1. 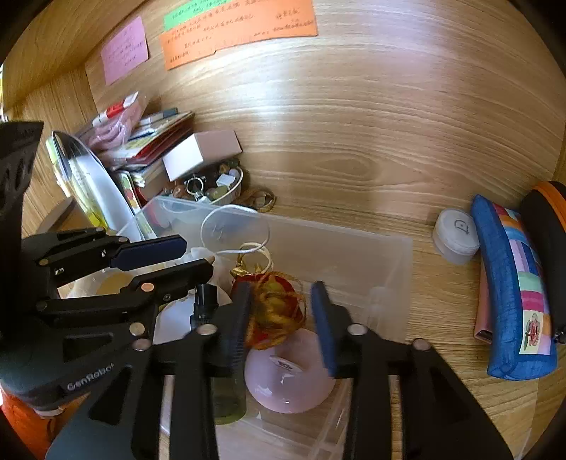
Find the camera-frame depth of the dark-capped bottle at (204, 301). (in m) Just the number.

0.121

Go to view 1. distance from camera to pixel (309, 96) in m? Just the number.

0.195

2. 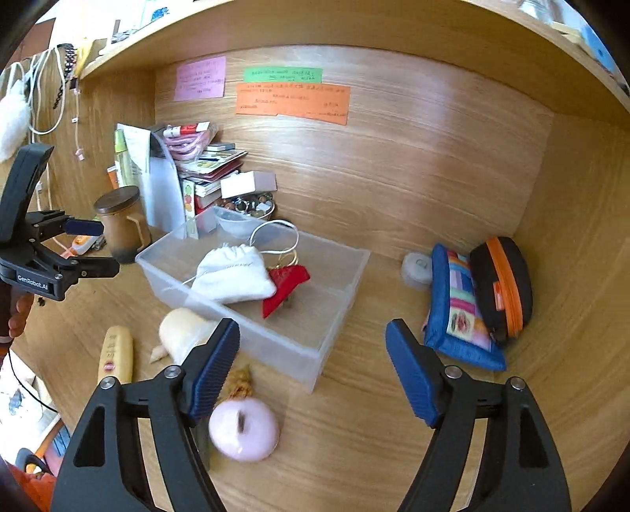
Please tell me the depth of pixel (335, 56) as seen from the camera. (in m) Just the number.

0.264

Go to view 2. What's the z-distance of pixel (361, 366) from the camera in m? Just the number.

0.257

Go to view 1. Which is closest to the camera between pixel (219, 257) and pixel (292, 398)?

pixel (292, 398)

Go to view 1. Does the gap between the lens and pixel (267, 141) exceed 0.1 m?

Yes.

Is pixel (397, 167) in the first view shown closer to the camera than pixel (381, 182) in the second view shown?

Yes.

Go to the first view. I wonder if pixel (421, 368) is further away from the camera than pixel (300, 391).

No.

